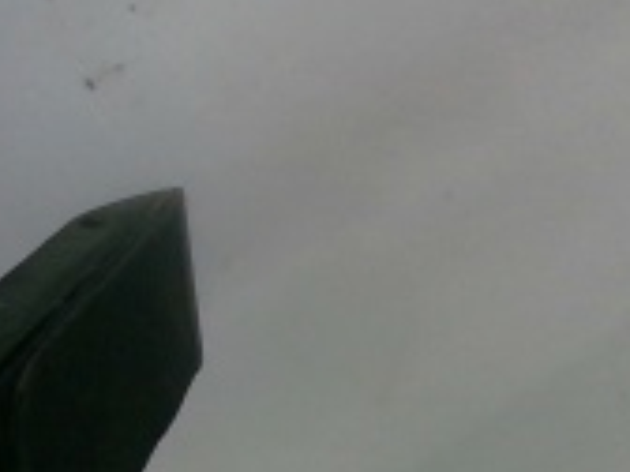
does the point at (163, 76) exceed 10cm in distance from the camera
(Y/N)

Y

I need to know: is the point at (61, 357) over 10cm from the camera? (Y/N)

N

Which object, the point at (35, 324) or the point at (545, 73), has more distance to the camera?

the point at (545, 73)

Would you say the point at (264, 54) lies more than 8cm from where the camera is? (Y/N)

Y

